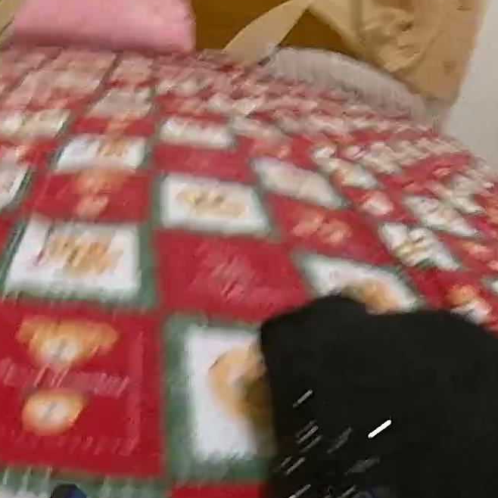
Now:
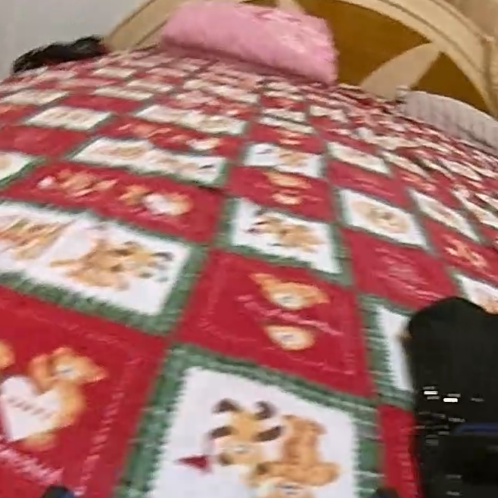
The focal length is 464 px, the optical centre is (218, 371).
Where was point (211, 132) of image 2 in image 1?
[27, 136]
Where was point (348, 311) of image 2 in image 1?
[143, 350]
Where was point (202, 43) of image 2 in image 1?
[53, 30]
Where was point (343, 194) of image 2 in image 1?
[166, 183]
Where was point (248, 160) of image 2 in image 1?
[58, 163]
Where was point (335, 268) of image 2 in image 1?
[134, 289]
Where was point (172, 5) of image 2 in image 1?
out of view
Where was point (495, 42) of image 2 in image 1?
out of view
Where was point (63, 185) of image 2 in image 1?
out of view
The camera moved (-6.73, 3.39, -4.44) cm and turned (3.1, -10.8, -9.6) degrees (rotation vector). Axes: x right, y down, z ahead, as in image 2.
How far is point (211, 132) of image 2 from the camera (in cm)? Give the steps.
Match in image 1: (27, 136)
Lens distortion: too large to triangulate
Estimated depth ≈ 48.6 cm
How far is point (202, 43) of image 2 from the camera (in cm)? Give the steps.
Match in image 1: (53, 30)
Lens distortion: too large to triangulate
Estimated depth ≈ 117.3 cm
